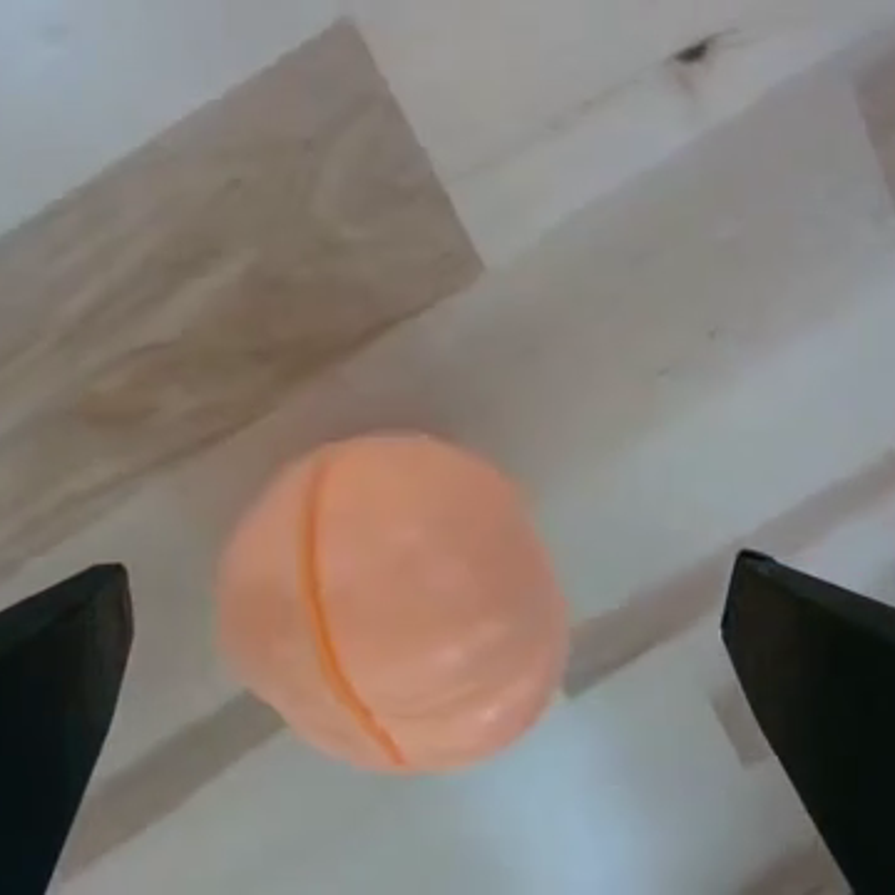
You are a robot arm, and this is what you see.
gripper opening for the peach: 4.9 centimetres.
